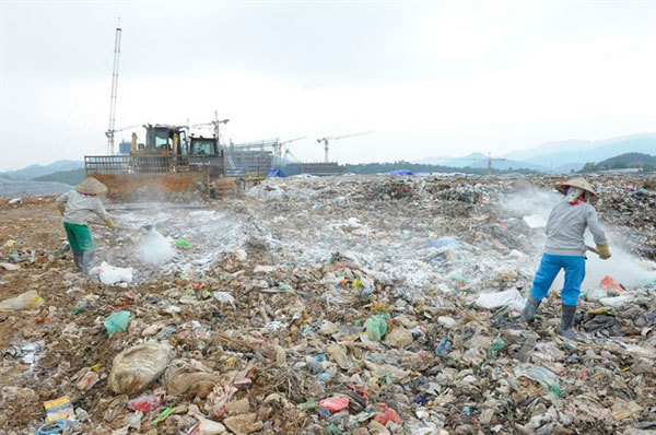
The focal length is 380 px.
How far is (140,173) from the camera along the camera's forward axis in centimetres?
1017

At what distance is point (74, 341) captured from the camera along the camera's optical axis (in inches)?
127

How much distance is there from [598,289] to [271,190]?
1100cm

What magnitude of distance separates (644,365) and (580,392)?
2.30ft

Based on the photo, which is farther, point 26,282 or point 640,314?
point 26,282

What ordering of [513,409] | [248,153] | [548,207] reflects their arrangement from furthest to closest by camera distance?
1. [248,153]
2. [548,207]
3. [513,409]

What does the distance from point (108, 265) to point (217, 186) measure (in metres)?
6.01

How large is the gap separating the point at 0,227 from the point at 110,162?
10.3 ft

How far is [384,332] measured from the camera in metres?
3.58

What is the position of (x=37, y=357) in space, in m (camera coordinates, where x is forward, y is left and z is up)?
(3.01, 2.29, -1.11)

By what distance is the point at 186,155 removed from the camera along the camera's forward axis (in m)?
10.4

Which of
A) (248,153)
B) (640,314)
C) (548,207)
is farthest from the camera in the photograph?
(248,153)

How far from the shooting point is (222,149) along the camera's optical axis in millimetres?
12164

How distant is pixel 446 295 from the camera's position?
180 inches

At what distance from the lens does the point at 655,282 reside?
15.7ft

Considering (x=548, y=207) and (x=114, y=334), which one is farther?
(x=548, y=207)

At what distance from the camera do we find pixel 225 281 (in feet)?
15.6

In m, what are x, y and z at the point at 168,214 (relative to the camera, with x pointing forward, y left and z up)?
(8.70, 3.63, 0.06)

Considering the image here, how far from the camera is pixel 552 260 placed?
3639 millimetres

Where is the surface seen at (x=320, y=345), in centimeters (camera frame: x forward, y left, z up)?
(328, 6, -110)

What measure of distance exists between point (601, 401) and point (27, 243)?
7.61 meters

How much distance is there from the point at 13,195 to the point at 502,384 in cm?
1855

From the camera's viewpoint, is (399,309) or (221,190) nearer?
(399,309)
